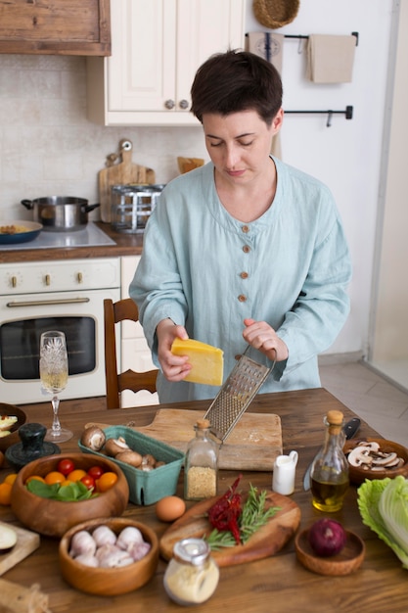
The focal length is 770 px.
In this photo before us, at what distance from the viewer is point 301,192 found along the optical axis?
208cm

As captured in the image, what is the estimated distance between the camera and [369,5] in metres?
4.45

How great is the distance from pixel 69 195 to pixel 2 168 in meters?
0.37

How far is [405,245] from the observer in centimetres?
485

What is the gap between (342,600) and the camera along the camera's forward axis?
1.26 metres

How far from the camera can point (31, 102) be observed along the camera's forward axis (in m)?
3.93

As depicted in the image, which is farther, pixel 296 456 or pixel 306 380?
pixel 306 380

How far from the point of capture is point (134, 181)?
13.6ft

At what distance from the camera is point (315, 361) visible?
2.20 metres

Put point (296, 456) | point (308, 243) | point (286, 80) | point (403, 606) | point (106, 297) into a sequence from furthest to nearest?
point (286, 80), point (106, 297), point (308, 243), point (296, 456), point (403, 606)

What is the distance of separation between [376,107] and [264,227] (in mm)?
2893

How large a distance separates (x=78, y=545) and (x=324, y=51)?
3621mm

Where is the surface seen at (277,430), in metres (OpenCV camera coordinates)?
(0.17, 0.29, 1.79)

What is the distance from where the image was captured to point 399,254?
4.85 metres

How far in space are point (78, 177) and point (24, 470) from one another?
283cm

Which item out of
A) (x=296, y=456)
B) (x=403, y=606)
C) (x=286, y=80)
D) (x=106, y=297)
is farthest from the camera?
(x=286, y=80)

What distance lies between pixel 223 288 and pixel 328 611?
1019 millimetres

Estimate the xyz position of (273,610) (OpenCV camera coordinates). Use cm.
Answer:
(11, 49, 124)

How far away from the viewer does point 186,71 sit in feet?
12.0

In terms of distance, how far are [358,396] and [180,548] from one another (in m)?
3.46

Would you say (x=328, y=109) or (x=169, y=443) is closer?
(x=169, y=443)

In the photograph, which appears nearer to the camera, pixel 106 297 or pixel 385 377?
pixel 106 297

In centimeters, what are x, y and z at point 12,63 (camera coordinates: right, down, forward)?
(-96, -121, 386)
